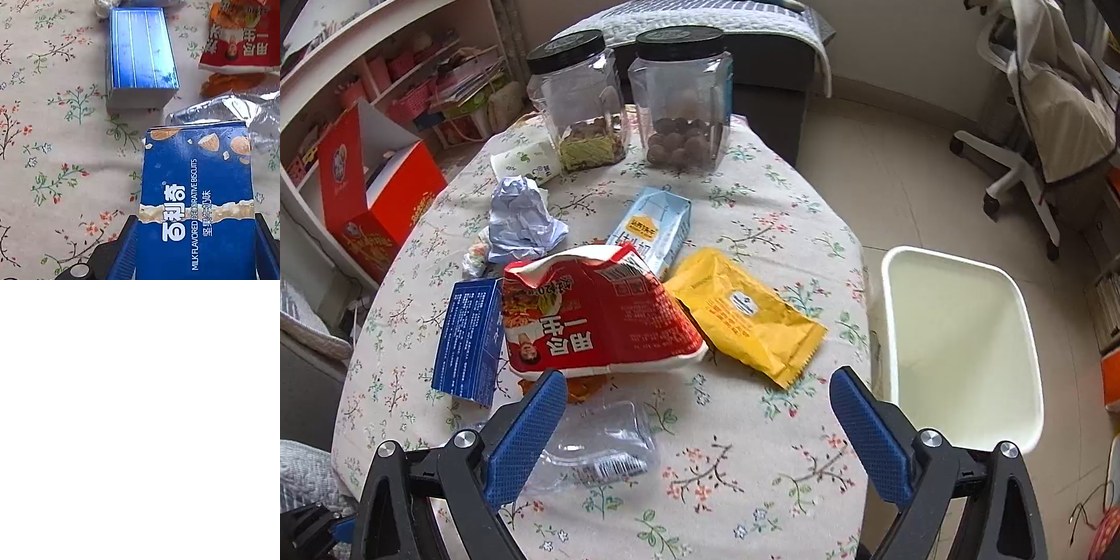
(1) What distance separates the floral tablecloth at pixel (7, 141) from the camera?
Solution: 24 cm.
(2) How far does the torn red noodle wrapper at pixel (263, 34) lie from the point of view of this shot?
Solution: 24 cm or so.
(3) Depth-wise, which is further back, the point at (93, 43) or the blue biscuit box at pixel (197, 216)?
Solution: The point at (93, 43) is more distant.
